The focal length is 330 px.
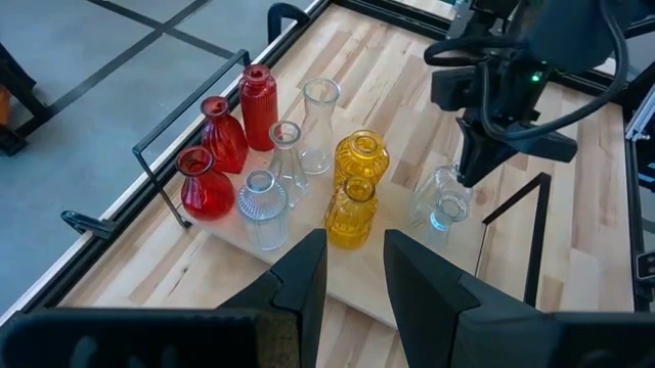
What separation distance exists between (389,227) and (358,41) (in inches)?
19.75

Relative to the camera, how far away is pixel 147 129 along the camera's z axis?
1654 millimetres

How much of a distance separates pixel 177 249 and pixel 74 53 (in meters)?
2.076

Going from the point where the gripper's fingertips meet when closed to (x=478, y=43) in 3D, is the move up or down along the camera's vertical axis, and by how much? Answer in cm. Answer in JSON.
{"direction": "up", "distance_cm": 15.1}

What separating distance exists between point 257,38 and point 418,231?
2.041 metres

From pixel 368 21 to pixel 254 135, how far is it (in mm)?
514

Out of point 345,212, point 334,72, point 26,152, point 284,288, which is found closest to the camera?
point 284,288

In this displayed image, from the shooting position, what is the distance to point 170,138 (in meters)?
1.633

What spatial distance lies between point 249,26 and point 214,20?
0.760 feet

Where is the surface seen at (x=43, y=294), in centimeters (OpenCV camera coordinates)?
(-35.7, 13.5, 41.0)

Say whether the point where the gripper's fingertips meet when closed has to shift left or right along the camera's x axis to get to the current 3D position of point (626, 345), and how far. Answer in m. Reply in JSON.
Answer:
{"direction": "right", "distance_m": 0.023}

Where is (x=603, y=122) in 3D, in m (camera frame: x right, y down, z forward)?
(0.591, -0.140, 0.708)

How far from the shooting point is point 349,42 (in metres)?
0.772

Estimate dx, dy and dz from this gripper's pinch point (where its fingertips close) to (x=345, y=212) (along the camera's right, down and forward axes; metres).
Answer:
(0.008, 0.010, 0.276)

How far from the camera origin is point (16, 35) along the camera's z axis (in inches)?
75.40

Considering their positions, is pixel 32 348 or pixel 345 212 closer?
pixel 32 348

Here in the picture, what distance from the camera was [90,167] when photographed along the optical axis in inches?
59.30

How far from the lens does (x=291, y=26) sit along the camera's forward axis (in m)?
0.762

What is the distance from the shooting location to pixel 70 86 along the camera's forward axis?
175.0cm

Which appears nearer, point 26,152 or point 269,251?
point 269,251

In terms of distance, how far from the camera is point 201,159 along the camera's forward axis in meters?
0.384

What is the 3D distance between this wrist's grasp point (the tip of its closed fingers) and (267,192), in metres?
0.252

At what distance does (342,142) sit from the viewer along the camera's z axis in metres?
0.440

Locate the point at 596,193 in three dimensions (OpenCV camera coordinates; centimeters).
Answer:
(48.8, 1.2, 60.0)

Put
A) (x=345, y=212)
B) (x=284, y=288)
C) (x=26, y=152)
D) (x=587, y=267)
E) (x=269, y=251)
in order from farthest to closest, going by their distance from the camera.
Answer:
(x=26, y=152), (x=587, y=267), (x=269, y=251), (x=345, y=212), (x=284, y=288)

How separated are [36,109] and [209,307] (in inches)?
69.99

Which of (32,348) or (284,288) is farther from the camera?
(284,288)
